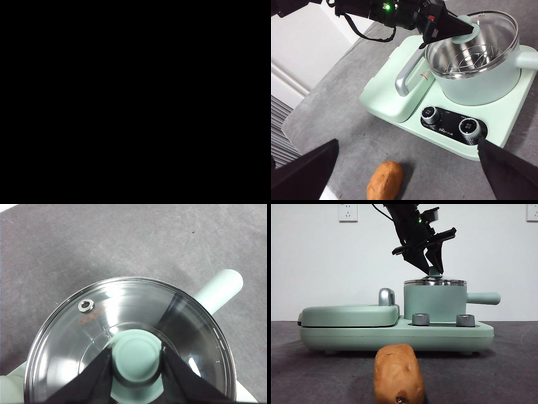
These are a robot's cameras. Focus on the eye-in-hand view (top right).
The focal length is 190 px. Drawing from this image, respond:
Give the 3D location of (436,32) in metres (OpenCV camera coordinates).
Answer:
(0.045, -0.108, 0.302)

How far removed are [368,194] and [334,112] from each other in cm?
38.7

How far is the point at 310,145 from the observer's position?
0.62 meters

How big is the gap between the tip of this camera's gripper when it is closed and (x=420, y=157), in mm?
295

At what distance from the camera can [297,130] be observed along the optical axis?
2.377 ft

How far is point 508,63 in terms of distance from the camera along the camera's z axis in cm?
28.6

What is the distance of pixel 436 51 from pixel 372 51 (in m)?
0.51

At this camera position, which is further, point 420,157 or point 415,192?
point 420,157

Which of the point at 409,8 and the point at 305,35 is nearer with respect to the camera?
the point at 409,8

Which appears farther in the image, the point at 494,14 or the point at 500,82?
the point at 494,14

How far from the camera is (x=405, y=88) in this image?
399 millimetres

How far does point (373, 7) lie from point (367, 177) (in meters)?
0.36

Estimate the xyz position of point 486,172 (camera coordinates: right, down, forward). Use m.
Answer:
(0.046, 0.043, 0.110)

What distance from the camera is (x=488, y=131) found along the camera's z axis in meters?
0.31

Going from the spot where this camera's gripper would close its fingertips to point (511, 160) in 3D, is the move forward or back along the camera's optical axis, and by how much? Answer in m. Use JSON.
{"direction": "back", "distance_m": 0.033}

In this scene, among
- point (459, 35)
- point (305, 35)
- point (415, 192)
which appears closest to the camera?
point (459, 35)

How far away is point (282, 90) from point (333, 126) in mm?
837

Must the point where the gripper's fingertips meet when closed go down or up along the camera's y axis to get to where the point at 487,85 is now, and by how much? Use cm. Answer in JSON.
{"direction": "up", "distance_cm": 5.1}

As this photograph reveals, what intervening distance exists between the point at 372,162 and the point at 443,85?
25.9 centimetres

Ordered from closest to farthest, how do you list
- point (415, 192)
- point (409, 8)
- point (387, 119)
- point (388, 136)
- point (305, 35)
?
1. point (409, 8)
2. point (415, 192)
3. point (387, 119)
4. point (388, 136)
5. point (305, 35)

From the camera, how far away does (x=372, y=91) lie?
47.7 centimetres

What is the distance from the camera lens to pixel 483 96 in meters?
0.32

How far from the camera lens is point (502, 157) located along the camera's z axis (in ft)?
0.31

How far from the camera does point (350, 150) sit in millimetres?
516

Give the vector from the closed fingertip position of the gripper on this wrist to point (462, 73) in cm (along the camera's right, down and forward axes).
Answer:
(8.3, -6.9, 16.7)

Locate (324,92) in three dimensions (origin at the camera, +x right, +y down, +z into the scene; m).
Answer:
(-0.356, -0.033, 0.809)

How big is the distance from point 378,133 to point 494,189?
424 millimetres
